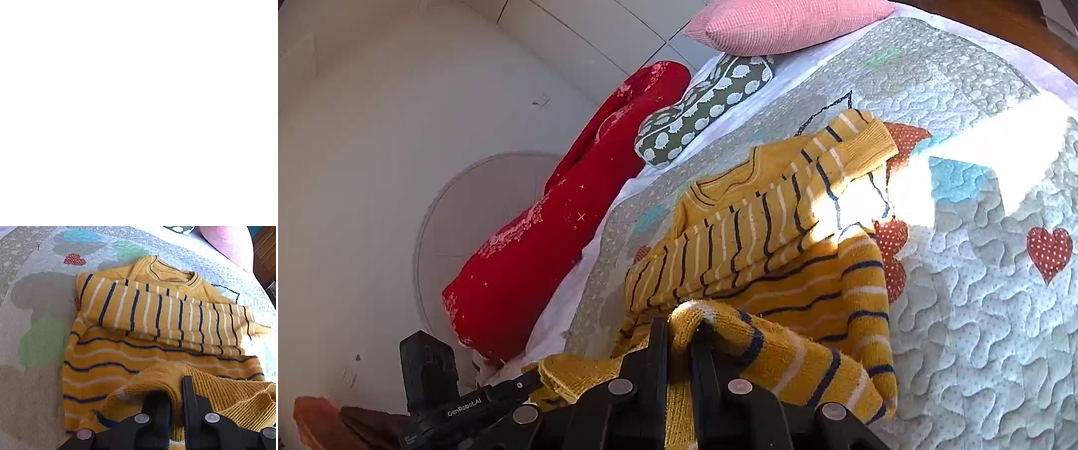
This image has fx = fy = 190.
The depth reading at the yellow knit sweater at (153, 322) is 11.1 inches.
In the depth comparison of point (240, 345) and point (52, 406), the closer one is point (52, 406).
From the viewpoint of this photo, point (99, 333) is 9.9 inches away.
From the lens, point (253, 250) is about 94.8 inches away.
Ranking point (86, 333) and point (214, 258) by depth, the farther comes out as point (214, 258).
